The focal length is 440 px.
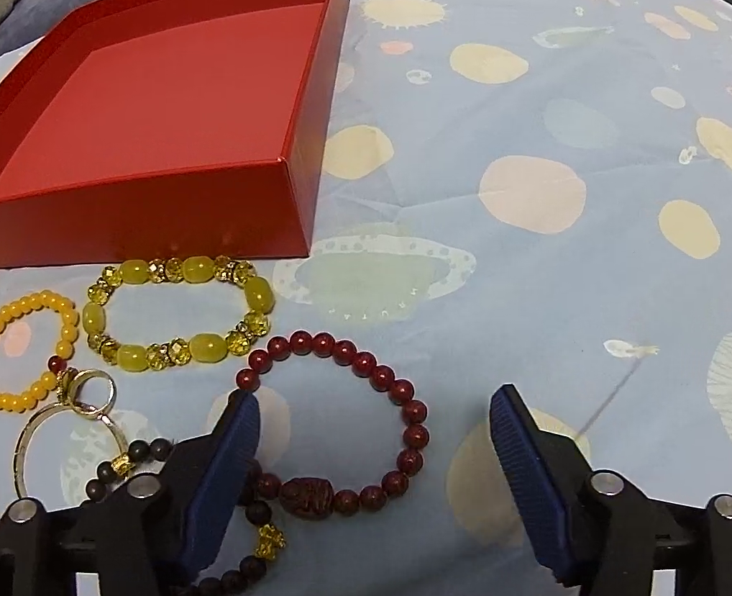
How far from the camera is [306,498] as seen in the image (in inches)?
4.75

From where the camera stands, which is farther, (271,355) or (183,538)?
(271,355)

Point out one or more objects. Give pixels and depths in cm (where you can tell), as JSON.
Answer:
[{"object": "red box", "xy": [157, 126], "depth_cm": 22.3}, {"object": "dark red bracelet", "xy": [365, 420]}]

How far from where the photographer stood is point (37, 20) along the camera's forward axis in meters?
0.641

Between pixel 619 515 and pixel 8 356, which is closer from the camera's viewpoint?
pixel 619 515

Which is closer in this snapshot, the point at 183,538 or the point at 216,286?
the point at 183,538

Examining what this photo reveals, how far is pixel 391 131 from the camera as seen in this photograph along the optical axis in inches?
7.93

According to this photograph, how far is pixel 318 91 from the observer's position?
6.80 inches

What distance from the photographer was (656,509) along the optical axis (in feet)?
0.207

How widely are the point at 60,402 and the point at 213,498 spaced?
0.112m

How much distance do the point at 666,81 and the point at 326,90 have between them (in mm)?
224

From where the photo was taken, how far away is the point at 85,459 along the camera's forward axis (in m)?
0.134

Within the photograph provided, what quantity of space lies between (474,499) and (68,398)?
5.97 inches

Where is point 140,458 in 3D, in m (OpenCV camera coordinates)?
(-0.076, 0.054, 0.129)

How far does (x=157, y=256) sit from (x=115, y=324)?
3.3 centimetres

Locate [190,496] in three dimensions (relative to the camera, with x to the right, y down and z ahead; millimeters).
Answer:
(-33, 38, 74)

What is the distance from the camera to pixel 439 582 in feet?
0.356

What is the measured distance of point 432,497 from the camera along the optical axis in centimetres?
12.2
